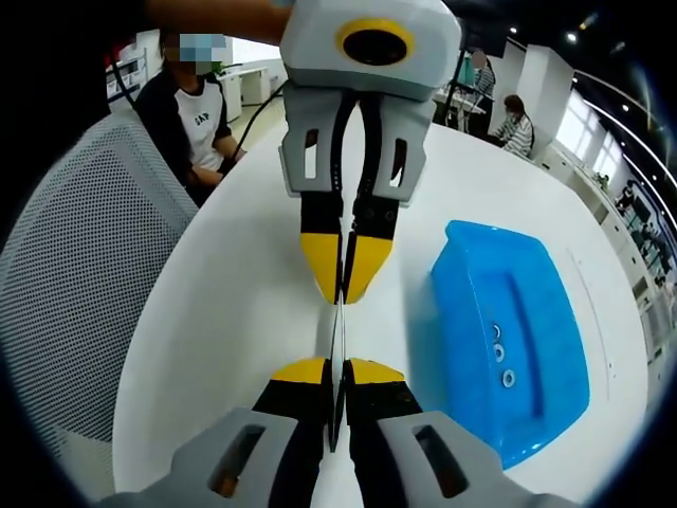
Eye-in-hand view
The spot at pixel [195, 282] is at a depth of 156 mm.
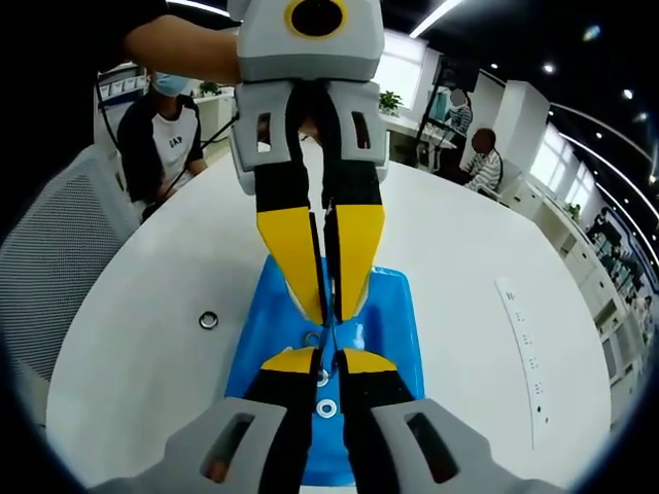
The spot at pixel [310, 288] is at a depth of 81 mm.
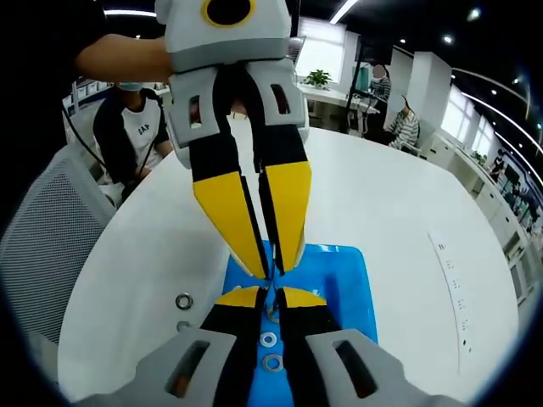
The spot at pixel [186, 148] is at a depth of 76 mm.
